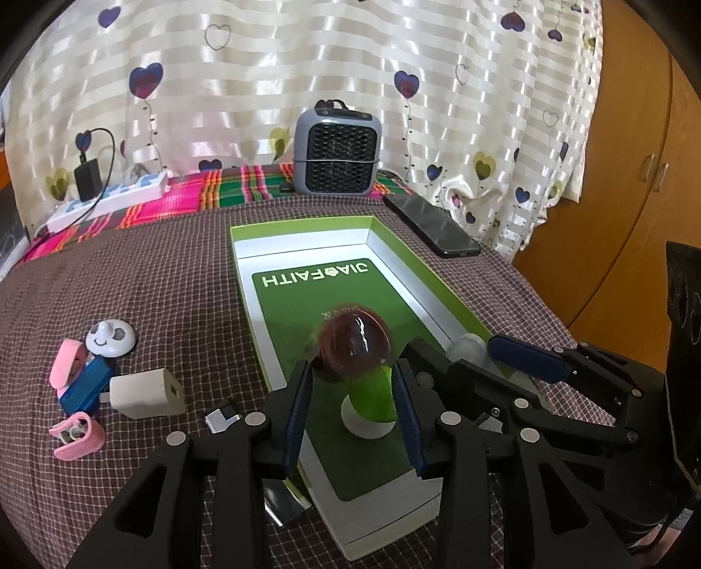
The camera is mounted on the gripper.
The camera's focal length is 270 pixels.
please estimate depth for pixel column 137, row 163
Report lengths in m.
0.331 meters
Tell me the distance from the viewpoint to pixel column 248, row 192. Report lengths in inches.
13.7 inches
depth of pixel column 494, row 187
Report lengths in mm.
575 millimeters
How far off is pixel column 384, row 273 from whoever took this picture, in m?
0.253 meters
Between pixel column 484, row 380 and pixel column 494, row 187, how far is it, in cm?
63.5 centimeters
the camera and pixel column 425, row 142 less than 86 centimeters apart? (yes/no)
yes
